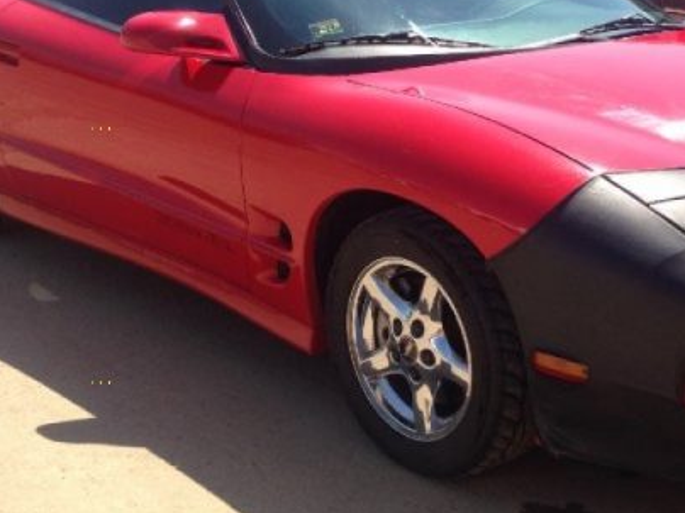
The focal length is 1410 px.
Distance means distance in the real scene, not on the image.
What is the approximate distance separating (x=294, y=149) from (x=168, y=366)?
1026mm

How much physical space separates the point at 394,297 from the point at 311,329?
0.40 m

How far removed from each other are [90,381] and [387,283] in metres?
1.20

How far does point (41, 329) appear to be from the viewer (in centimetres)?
481

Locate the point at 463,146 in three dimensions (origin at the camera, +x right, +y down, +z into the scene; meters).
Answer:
(0.29, -0.26, 3.34)

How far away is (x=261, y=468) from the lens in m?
3.74

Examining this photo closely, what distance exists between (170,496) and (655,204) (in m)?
1.44

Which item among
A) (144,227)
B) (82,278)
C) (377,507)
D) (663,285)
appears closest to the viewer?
(663,285)

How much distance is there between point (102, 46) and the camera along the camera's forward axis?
15.0 feet

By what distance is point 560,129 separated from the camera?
331 centimetres

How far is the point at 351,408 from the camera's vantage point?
3824 mm

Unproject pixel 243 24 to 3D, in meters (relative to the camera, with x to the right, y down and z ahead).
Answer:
(-0.29, -0.68, 4.15)

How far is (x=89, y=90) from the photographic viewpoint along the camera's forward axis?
458cm

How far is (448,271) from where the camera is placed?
3.33m

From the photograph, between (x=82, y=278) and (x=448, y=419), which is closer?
(x=448, y=419)

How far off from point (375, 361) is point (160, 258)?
1046mm

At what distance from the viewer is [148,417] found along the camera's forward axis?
4.06 metres

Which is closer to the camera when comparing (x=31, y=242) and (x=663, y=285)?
(x=663, y=285)

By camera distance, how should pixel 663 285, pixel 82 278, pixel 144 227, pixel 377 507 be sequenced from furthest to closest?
pixel 82 278
pixel 144 227
pixel 377 507
pixel 663 285

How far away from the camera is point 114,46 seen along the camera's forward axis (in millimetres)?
4548

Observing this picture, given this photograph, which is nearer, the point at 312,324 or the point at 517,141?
the point at 517,141

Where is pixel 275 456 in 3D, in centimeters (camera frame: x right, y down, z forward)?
(-18, 54, 380)

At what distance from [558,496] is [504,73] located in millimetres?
1128
